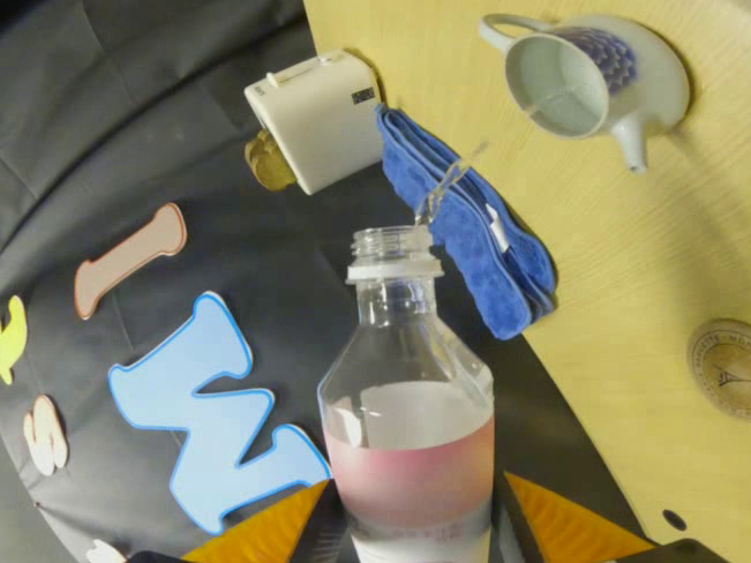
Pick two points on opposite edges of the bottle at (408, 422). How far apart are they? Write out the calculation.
True size ≈ 5.3 cm
Edges: (322, 422), (493, 422)
Size in the image = 493 - 322 = 171 px
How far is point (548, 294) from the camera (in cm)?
39.4
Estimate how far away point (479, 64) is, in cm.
22.7
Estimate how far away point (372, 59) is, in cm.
34.9
